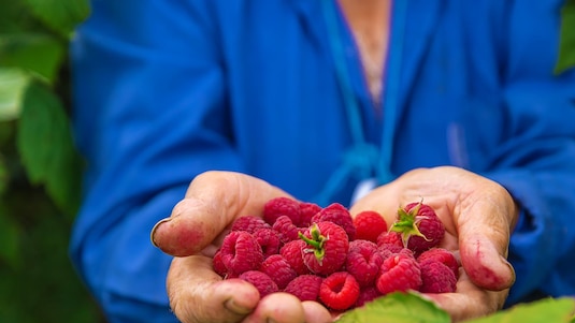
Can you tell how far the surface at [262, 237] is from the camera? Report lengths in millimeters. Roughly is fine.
645
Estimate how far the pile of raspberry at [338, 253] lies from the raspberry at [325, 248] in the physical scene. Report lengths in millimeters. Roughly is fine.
7
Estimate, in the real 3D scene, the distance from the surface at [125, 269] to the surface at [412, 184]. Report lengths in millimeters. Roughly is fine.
226
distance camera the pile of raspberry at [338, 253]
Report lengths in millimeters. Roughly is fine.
614
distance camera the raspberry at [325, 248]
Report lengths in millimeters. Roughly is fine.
614
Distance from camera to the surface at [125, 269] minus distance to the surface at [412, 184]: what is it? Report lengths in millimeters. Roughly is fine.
115
